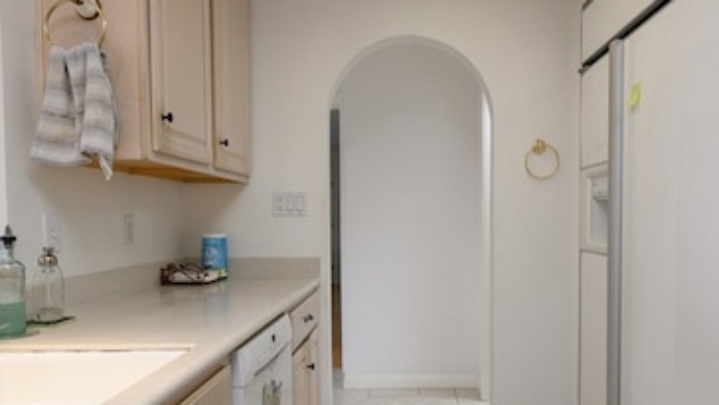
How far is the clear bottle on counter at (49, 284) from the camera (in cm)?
142.4
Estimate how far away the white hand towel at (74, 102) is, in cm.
135.0
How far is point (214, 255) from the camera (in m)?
2.279
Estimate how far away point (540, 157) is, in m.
2.367
